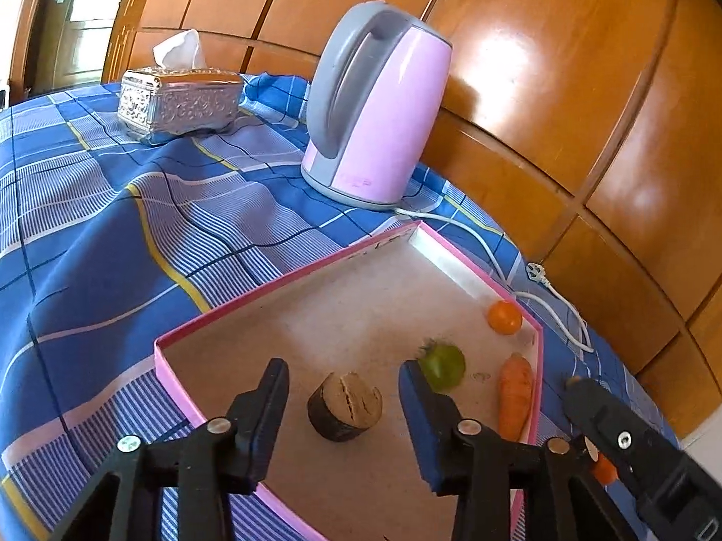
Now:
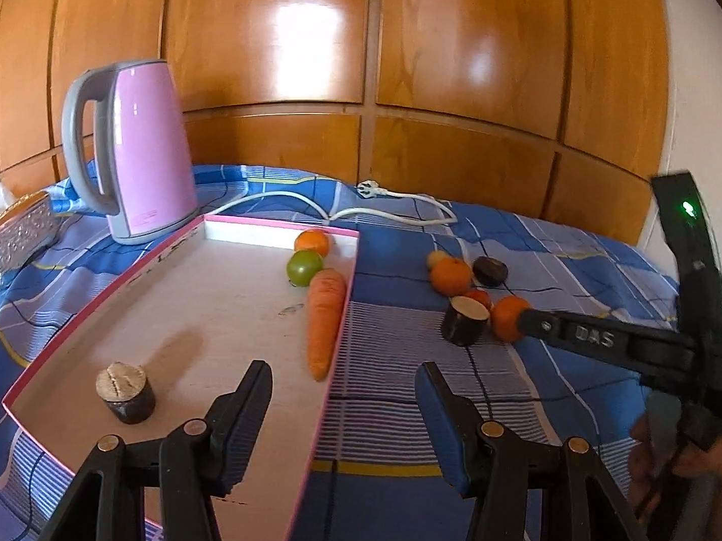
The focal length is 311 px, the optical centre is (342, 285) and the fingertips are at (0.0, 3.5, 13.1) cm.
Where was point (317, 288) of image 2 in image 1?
[518, 376]
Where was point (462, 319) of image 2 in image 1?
[585, 453]
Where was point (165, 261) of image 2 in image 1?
[376, 250]
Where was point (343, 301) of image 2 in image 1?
[531, 398]
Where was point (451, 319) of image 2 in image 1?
[577, 450]
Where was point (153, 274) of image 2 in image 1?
[363, 258]
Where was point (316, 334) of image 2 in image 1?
[511, 422]
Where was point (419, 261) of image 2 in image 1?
[559, 374]
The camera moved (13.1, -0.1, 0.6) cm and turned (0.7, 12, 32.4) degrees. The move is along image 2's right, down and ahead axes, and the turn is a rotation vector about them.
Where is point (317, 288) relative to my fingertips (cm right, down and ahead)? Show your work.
In image 1: (518, 376)
Lens distortion: too large to triangulate
Depth: about 22.9 cm
Right of the camera = (x - centre x) * depth / focal length = (317 - 342) * 22.9 / 311 = -1.8 cm
Down from the camera = (y - centre y) * depth / focal length = (288 - 285) * 22.9 / 311 = 0.2 cm
Offset = (right, down, depth) - fingertips = (-1.8, 0.2, 22.9) - (0.0, 3.5, 13.1) = (-1.8, -3.3, 9.8) cm
Is that point where the fingertips would close? no
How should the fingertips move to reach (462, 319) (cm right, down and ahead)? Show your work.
In image 1: (585, 453)
Lens distortion: too large to triangulate
Depth: about 22.0 cm
Right of the camera: about 9.0 cm
Down from the camera: about 2.6 cm
Offset = (right, down, depth) - fingertips = (9.0, 2.6, 22.0) - (0.0, 3.5, 13.1) = (9.0, -0.9, 8.9) cm
Is that point where the fingertips would close? no
